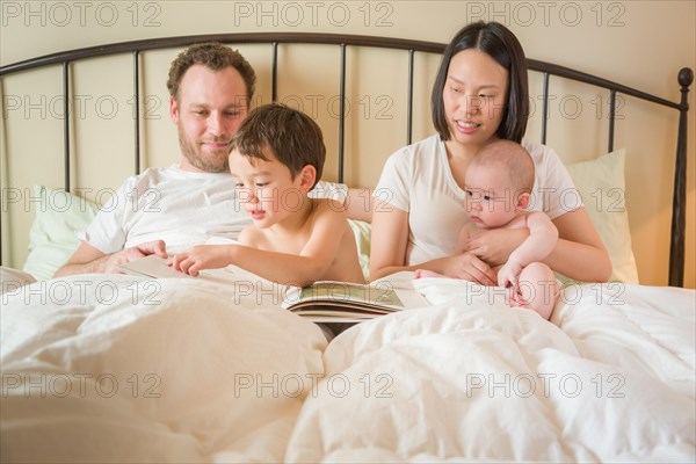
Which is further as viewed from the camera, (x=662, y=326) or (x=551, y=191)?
(x=551, y=191)

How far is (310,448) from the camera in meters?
0.66

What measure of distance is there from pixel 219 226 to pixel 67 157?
73 cm

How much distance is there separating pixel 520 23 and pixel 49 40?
1.55 metres

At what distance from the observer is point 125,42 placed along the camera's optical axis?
207 cm

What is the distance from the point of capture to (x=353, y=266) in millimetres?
1529

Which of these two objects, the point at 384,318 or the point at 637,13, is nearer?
the point at 384,318

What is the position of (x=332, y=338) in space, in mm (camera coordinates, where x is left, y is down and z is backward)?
(26, 179, -1087)

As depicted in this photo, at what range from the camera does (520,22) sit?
213cm

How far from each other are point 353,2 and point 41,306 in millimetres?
1611

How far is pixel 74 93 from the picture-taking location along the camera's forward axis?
2119 mm

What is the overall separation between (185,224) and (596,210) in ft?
4.08

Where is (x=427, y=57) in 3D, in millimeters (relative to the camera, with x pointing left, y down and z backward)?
(-261, -574, -2115)

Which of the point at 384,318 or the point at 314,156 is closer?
the point at 384,318

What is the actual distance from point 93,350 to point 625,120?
1996 millimetres

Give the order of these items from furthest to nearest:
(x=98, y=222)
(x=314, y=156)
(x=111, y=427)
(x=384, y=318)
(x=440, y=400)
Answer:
1. (x=98, y=222)
2. (x=314, y=156)
3. (x=384, y=318)
4. (x=440, y=400)
5. (x=111, y=427)

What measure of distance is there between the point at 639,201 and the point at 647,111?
1.00ft

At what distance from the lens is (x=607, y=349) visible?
37.7 inches

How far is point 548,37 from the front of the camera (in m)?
2.14

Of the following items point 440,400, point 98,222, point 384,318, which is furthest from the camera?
point 98,222

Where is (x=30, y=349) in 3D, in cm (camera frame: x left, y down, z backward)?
(34, 13, -70)

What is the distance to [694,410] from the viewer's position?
2.36ft

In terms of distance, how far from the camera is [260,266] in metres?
1.28
